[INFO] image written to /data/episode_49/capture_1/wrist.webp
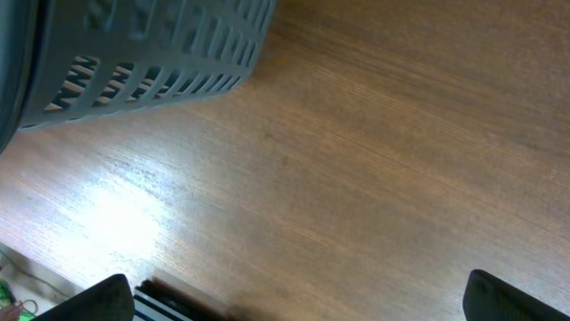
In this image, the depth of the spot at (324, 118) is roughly 34.1 centimeters.
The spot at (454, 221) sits 32.0 centimeters from the camera.
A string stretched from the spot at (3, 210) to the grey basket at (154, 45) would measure 46.0 centimeters.
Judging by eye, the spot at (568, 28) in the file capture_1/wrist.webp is 27.7 centimeters from the camera.
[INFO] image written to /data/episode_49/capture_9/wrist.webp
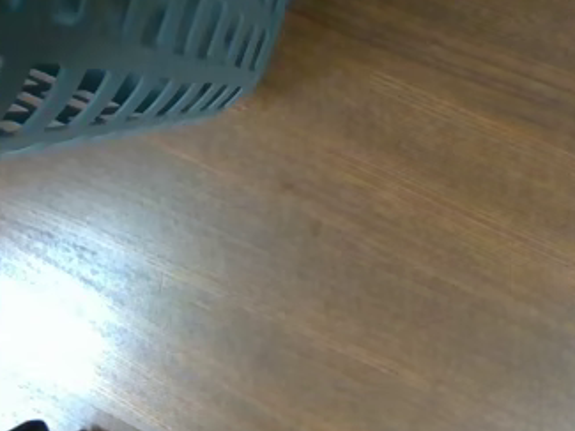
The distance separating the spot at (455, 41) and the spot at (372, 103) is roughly 5.8 centimeters.
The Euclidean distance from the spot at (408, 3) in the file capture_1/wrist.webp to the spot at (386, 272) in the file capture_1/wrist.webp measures 26.2 centimeters.
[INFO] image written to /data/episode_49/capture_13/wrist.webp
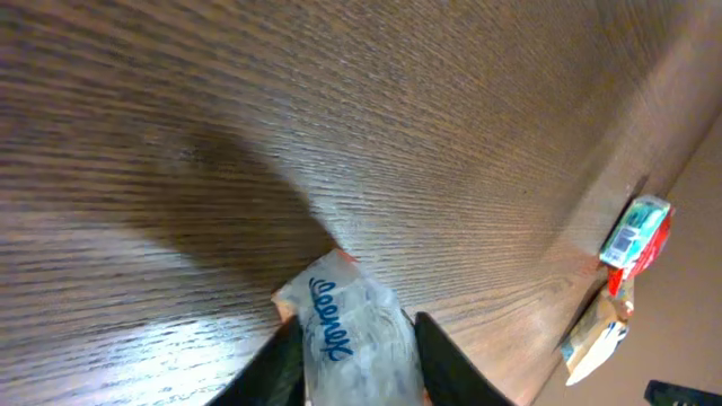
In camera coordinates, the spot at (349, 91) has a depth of 8.7 centimeters.
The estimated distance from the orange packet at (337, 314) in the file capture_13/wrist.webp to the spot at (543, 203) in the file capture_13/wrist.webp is 16.8 centimeters.
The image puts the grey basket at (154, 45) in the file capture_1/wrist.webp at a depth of 15.8 centimeters.
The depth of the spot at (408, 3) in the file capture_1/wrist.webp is 30.8 centimeters.
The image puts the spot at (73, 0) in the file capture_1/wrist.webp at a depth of 10.9 centimeters.
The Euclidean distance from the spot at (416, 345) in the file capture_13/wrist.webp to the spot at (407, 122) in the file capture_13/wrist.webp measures 5.9 centimeters.
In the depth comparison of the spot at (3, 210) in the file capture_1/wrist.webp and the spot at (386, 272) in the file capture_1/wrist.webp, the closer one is the spot at (386, 272) in the file capture_1/wrist.webp.
